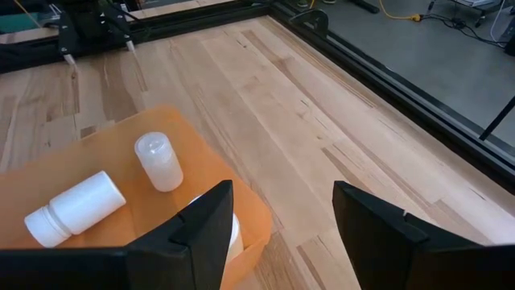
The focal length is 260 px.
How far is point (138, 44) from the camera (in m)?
0.520
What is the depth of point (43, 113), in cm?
37.5
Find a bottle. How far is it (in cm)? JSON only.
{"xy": [153, 146], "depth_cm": 24.4}
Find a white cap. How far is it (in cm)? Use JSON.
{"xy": [49, 234], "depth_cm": 22.1}
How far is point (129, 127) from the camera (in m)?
0.265
